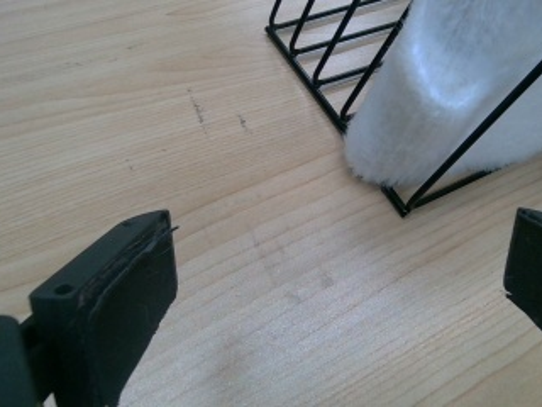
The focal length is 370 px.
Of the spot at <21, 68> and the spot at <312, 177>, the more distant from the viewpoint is the spot at <21, 68>.
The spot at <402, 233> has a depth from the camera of 17.2 cm.
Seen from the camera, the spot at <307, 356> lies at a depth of 14.7 cm.
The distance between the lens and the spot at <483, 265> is 16.2 cm.
